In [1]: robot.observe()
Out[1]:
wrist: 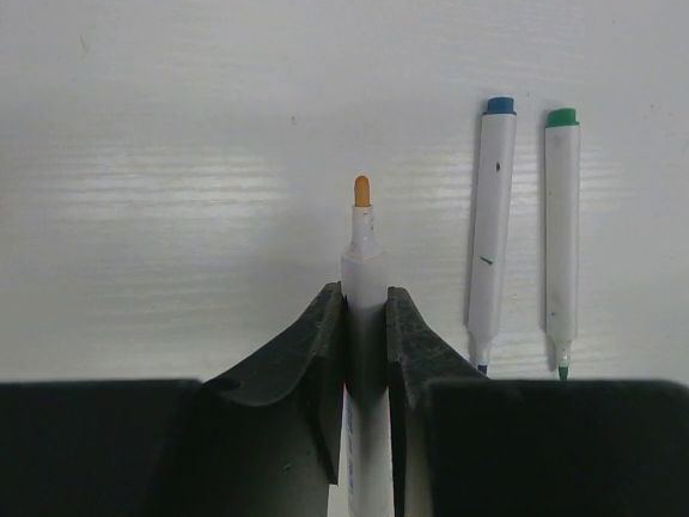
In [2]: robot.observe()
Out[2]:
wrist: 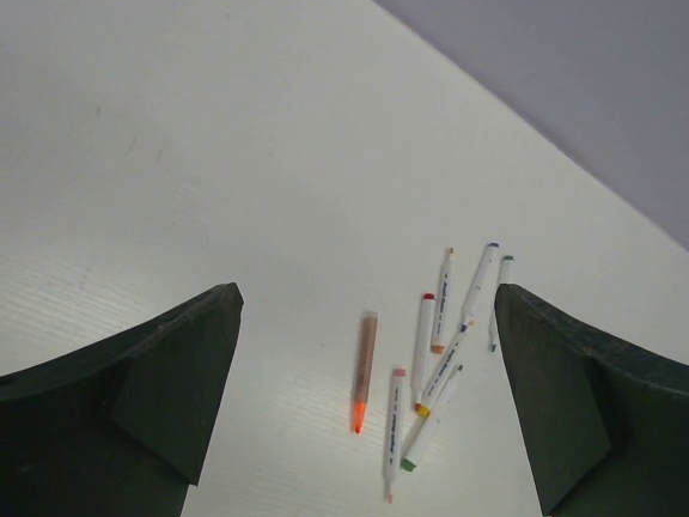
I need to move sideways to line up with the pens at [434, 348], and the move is 54 mm to the right.
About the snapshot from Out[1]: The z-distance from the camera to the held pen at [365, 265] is 122 mm.
